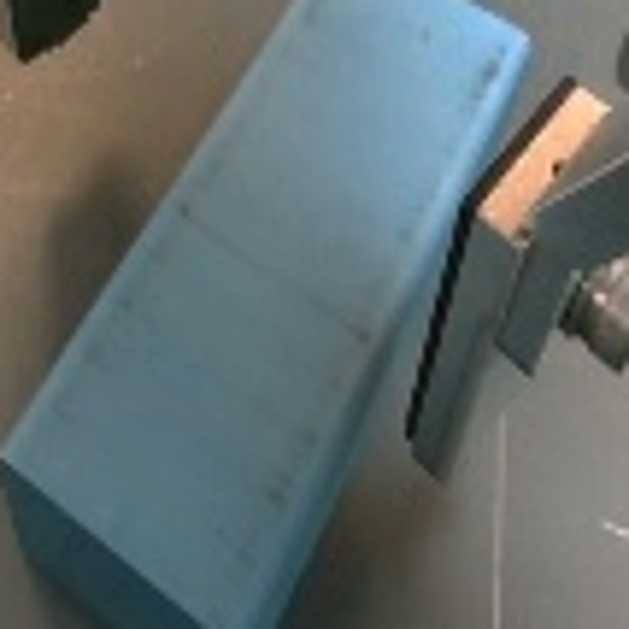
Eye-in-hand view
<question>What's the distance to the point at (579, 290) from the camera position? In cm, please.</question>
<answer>11cm from the camera.</answer>
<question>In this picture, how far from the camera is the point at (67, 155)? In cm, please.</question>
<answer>It's 18cm away.</answer>
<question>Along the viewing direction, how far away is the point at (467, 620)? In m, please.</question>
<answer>Depth: 0.15m.</answer>
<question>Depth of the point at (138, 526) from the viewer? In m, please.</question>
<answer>About 0.12m from the camera.</answer>
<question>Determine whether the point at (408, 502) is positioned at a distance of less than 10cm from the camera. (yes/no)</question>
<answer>No.</answer>
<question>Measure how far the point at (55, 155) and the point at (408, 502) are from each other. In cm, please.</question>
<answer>8cm or so.</answer>
